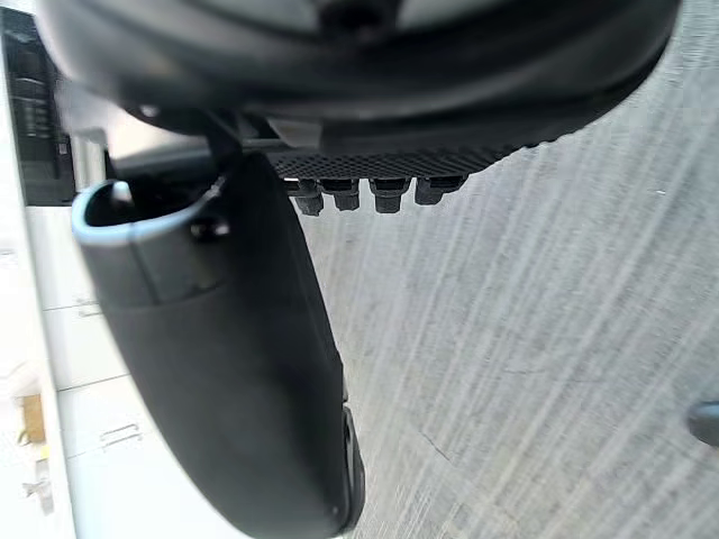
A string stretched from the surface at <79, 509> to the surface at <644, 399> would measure 1.596 m.
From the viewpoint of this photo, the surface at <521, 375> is 0.693 m away.
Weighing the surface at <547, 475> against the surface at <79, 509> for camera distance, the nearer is the surface at <547, 475>.
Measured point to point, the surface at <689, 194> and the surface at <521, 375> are 0.409 m apart.
